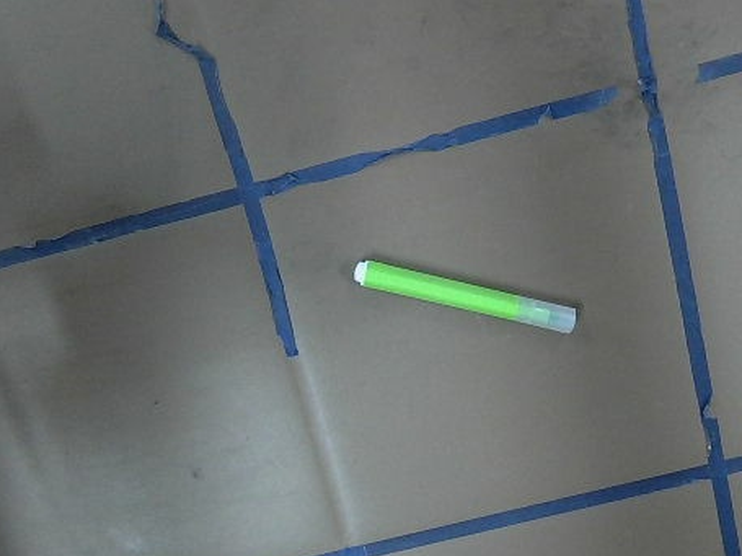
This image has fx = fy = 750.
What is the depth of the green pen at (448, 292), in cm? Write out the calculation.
True size ~ 13.4 cm
Edge pixels: (354, 270), (577, 322)
Apparent size = sqrt((577 - 354)**2 + (322 - 270)**2) = 229 px
Distance = focal length * true size / apparent size = 750 * 13.4 / 229 = 43.9 cm
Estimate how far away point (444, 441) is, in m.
0.473
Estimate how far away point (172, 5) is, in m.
0.423
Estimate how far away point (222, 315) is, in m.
0.458
